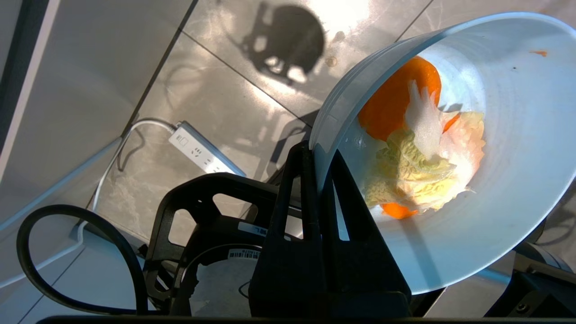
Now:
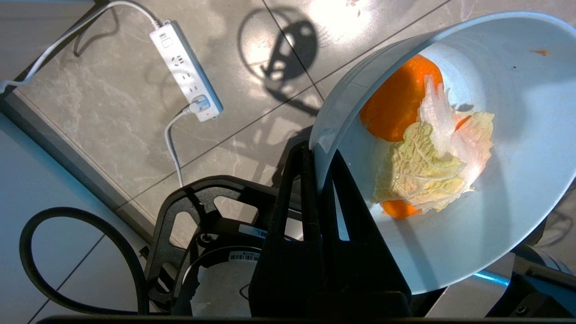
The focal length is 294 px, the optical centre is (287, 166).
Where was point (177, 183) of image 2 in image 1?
hidden
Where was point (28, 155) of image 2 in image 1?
[110, 258]
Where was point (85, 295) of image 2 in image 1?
out of view
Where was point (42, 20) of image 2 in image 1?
[91, 171]
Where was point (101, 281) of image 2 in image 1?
out of view
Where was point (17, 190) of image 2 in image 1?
[111, 291]
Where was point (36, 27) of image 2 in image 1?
[88, 176]
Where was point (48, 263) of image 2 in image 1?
out of view
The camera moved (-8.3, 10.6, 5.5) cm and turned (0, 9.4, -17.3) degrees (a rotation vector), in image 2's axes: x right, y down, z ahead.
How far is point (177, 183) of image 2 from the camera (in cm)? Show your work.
Same point in image 1: hidden, so can't triangulate
Depth by eye ≈ 78.9 cm
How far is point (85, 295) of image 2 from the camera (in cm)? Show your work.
Same point in image 1: out of view, so can't triangulate
Depth by eye ≈ 61.9 cm
